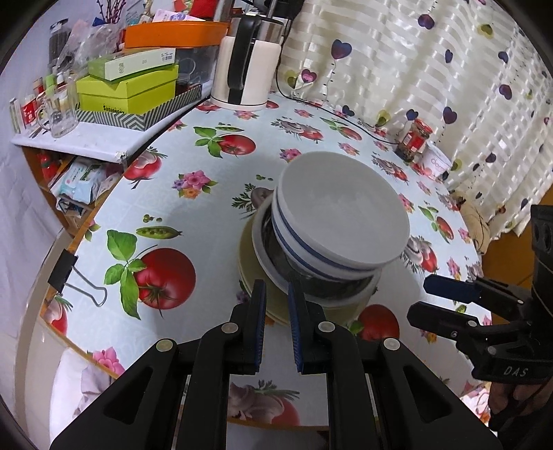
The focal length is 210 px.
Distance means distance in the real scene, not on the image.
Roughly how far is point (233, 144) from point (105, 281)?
28.4 cm

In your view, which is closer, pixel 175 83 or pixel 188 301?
pixel 188 301

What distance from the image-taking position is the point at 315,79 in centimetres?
53.0

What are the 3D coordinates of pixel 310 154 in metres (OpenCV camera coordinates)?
(0.030, -0.066, 0.171)

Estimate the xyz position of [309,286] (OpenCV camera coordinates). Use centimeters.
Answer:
(2.6, 4.1, 15.7)

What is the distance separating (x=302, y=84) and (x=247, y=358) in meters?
0.713

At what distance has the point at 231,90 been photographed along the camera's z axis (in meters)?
0.383

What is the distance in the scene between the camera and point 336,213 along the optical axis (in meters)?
0.139

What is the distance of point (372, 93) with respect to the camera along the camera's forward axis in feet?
1.668

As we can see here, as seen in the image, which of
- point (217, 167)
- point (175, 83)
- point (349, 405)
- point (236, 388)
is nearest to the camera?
point (349, 405)

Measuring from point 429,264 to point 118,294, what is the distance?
442mm

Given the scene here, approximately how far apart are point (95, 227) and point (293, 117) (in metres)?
0.481

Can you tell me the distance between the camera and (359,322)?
210 mm

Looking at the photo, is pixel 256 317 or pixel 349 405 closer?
pixel 349 405

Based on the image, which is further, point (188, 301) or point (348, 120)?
point (348, 120)

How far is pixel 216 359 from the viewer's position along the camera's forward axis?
0.060m

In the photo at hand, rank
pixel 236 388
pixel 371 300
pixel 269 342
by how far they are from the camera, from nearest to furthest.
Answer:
pixel 236 388, pixel 269 342, pixel 371 300

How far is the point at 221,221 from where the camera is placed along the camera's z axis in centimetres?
24.3

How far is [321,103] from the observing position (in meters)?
0.585

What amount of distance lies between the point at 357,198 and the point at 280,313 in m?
0.111

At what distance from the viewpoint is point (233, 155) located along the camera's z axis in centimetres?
31.9

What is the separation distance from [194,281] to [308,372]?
15.8cm

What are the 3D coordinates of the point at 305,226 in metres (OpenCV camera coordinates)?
(0.018, -0.004, 0.126)
